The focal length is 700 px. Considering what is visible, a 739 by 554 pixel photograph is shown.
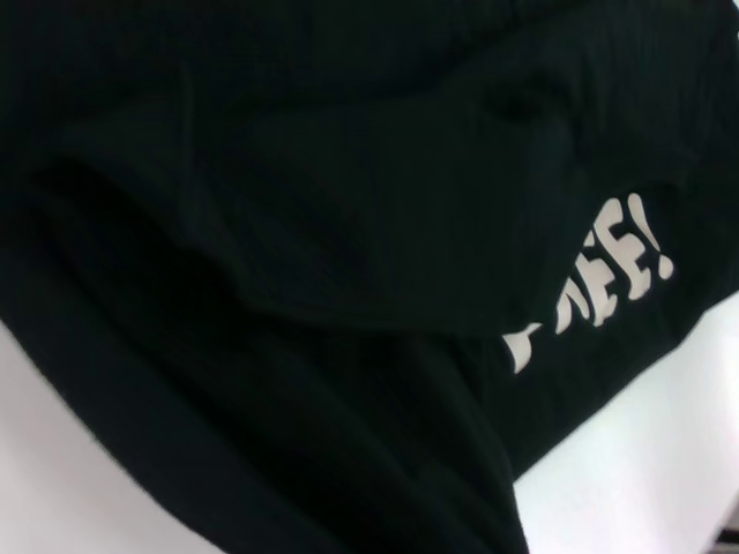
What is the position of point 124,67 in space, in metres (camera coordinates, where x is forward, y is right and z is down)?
(0.205, -0.068, -0.062)

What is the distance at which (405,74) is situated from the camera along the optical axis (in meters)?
0.281

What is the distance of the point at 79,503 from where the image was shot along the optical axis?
17.9 centimetres

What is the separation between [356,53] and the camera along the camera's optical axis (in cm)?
26.5

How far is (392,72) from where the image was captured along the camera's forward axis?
0.276 meters

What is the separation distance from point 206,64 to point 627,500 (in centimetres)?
27.8

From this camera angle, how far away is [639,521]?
348 mm

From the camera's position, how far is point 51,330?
18.3cm

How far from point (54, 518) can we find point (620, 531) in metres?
0.262

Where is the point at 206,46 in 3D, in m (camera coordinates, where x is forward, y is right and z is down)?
(0.223, -0.049, -0.074)

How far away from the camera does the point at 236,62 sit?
230 millimetres

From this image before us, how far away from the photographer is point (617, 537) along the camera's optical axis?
0.333m

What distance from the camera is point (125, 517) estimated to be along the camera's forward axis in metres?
0.186

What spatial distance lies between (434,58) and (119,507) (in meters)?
0.209

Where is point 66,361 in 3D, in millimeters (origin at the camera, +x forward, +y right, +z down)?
(185, -77, 21)
